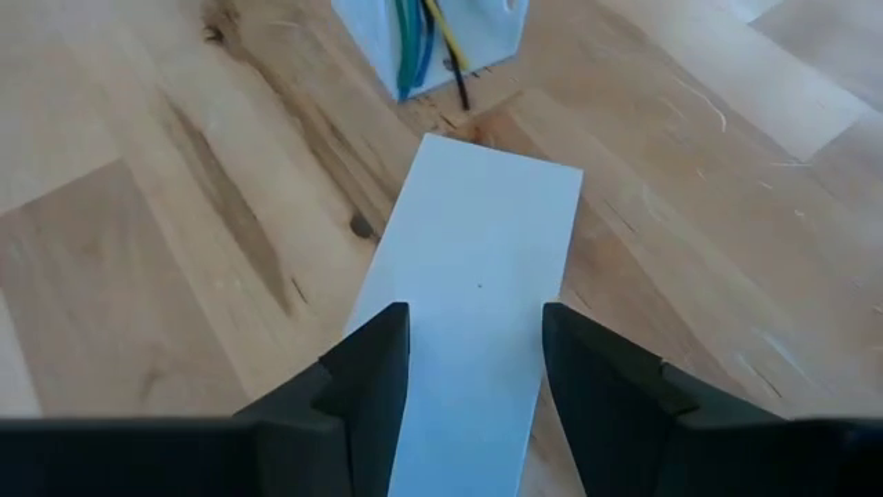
Q: Say whether the white strip at pixel 471,256 is less than 0.04 metres from the pincer tips.
A: yes
